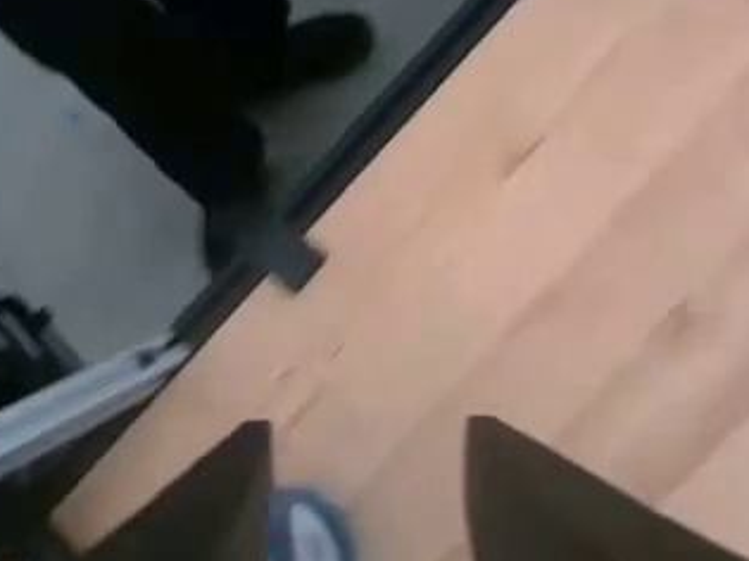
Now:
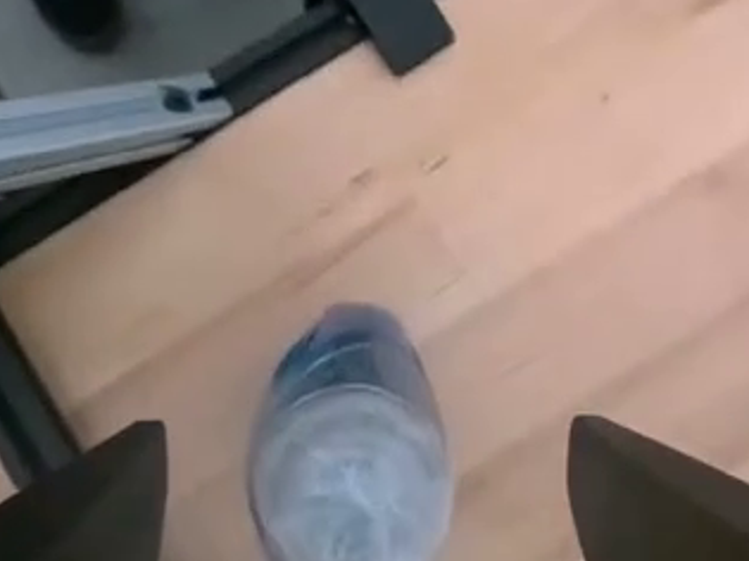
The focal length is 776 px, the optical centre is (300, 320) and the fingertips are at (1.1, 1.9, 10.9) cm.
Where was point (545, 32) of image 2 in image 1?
[392, 231]
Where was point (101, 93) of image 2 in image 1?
[96, 369]
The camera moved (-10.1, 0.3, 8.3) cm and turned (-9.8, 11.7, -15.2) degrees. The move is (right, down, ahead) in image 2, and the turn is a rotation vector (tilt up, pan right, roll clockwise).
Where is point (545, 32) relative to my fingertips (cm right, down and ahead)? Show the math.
Same point in image 1: (392, 231)
Lens distortion: small
Corrected for the turn = (392, 231) rotated by (9.8, -11.7, 15.2) degrees = (273, 102)
Shift in x = 273 - 545 = -272 px
Pixels from centre = 273 - 300 = -27 px
Depth = (focal length * move right - pixels from centre * move ahead) / shift = (776 * (-10.1) - (-27) * 8.3) / (-272) = (-7837.6 - (-224.1)) / (-272) = -7613.5 / (-272) = 28.0 cm
Right of the camera = (x - centre x) * depth / focal length = (545 - 300) * 28.0 / 776 = 8.8 cm
Down from the camera = (y - centre y) * depth / focal length = (32 - 320) * 28.0 / 776 = -10.4 cm
From the fingertips = (right, down, depth) - fingertips = (8.8, -10.4, 28.0) - (1.1, 1.9, 10.9) = (7.7, -12.3, 17.1) cm
If I closed now, would that point be between the fingertips? no
